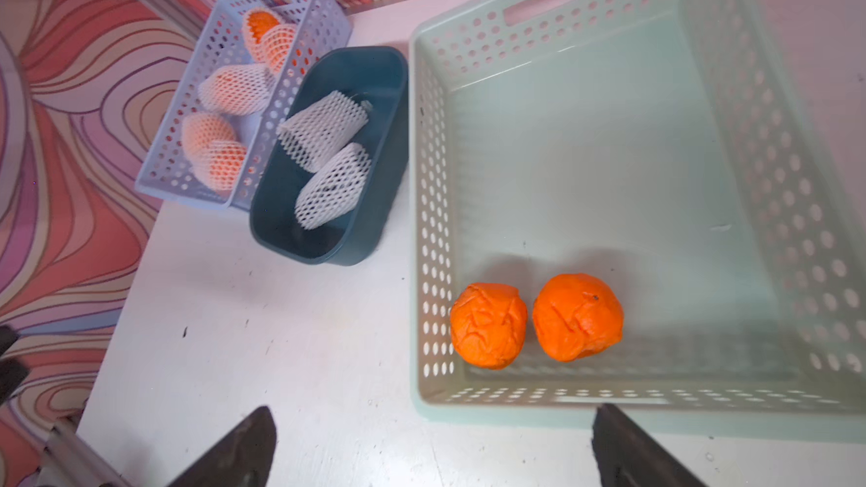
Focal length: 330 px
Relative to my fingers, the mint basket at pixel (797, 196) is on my right.
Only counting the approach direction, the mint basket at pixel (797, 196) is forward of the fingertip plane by 12.4 cm.
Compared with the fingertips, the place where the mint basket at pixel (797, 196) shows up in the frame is higher.
